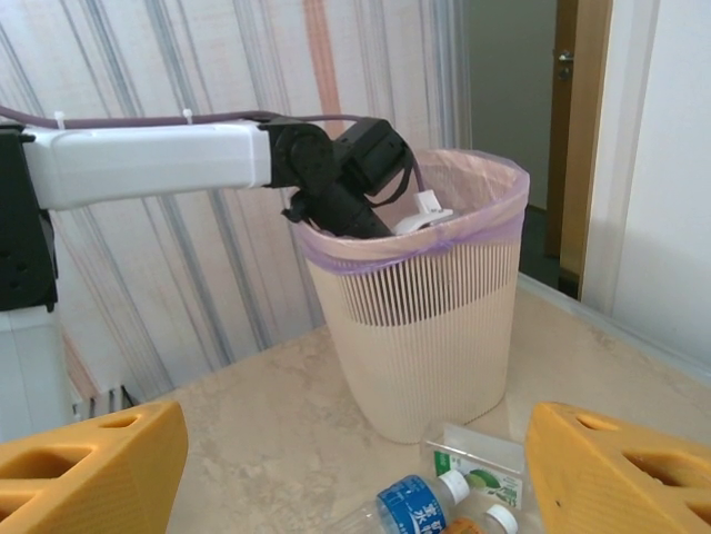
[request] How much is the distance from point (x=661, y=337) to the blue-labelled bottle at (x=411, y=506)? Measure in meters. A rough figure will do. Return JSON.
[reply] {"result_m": 0.54}
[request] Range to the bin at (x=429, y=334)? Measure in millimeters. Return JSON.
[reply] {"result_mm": 461}
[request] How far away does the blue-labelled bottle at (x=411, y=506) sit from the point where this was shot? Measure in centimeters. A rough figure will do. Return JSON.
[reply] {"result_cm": 42}
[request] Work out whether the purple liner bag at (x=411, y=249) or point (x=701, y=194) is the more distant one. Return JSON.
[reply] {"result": "point (x=701, y=194)"}
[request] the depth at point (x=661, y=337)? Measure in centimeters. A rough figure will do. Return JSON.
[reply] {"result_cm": 71}
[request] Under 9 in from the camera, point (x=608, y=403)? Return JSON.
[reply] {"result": false}
